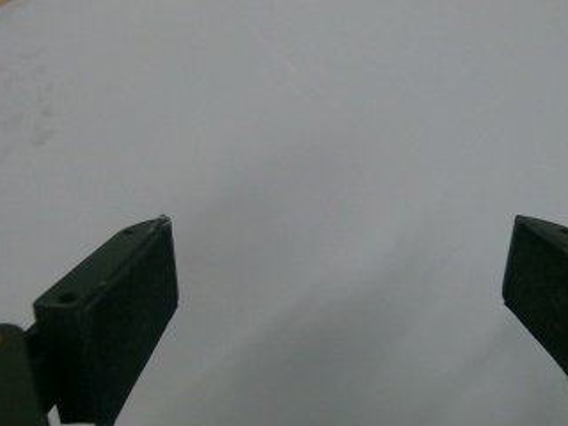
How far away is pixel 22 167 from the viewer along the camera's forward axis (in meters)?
0.212

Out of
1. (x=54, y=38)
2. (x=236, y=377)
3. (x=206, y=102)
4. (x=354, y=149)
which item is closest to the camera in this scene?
(x=236, y=377)

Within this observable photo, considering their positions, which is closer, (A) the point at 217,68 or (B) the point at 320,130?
(B) the point at 320,130

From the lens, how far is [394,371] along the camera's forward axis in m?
0.126

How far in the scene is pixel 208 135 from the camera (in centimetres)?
19.9

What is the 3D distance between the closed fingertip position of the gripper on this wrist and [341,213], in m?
0.049

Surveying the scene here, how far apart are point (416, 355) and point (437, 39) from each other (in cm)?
16.7

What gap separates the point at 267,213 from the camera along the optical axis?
0.167 metres

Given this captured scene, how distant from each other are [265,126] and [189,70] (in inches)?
2.86

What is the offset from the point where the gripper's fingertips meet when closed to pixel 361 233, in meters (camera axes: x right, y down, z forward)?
(0.017, 0.001, 0.041)

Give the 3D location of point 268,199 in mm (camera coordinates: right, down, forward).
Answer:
(-6, -6, 171)

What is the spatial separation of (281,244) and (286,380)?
5.2 centimetres

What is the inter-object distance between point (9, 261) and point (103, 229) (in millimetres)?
45

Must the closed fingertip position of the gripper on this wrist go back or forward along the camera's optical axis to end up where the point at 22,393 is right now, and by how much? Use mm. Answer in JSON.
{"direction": "back", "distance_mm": 61}

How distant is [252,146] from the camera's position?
0.190 meters

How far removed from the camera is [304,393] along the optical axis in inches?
5.02

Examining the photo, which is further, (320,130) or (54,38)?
(54,38)

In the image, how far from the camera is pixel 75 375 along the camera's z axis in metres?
0.064

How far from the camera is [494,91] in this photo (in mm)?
179

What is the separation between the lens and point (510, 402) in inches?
4.51

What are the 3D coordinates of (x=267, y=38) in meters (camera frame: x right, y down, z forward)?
(-0.010, -0.106, 0.234)

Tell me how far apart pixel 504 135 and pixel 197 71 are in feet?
0.552

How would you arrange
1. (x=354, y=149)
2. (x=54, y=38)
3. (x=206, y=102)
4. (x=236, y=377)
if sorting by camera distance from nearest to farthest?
(x=236, y=377), (x=354, y=149), (x=206, y=102), (x=54, y=38)

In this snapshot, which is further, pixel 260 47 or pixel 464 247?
pixel 260 47

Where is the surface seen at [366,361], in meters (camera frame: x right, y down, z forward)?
(0.028, 0.050, 0.129)

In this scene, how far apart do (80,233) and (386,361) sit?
0.144 metres

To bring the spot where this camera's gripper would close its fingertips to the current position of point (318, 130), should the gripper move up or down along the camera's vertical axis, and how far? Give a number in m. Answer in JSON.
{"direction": "up", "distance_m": 0.048}
